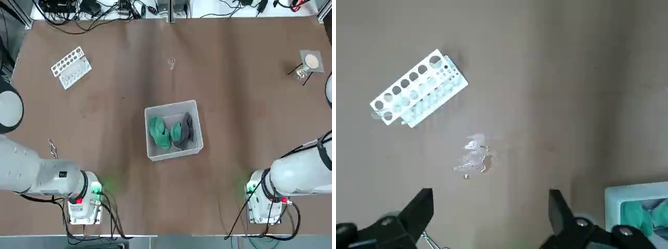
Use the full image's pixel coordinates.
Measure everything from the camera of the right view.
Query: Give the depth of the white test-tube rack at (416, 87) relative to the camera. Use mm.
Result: 491 mm
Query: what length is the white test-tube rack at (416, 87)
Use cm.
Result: 24.0 cm
